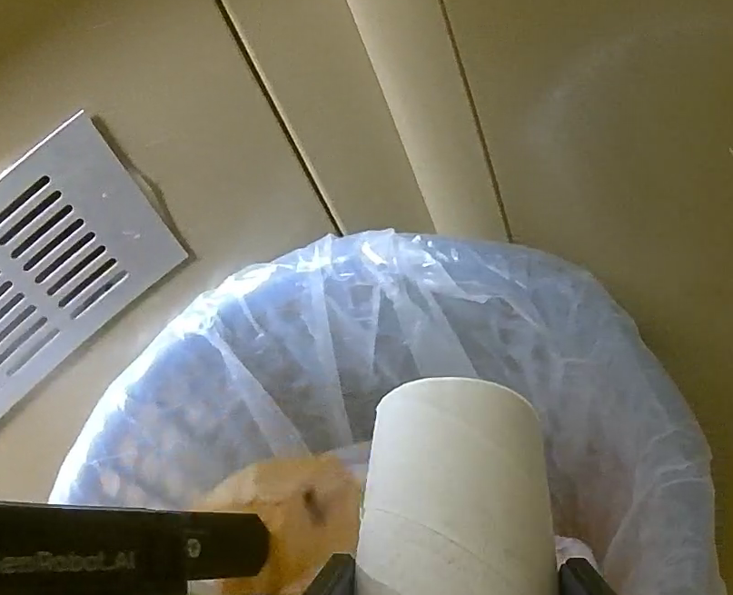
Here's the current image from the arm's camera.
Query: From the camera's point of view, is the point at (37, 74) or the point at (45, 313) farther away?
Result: The point at (45, 313).
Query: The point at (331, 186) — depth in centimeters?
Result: ~29 centimetres.
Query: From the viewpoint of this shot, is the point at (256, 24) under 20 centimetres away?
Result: No.
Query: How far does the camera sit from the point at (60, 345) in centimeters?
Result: ~26 centimetres.
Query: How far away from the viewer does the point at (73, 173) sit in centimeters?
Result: ~23 centimetres.
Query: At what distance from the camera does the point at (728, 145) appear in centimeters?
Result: ~12 centimetres.
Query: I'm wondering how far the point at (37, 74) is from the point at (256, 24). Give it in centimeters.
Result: ~8 centimetres.
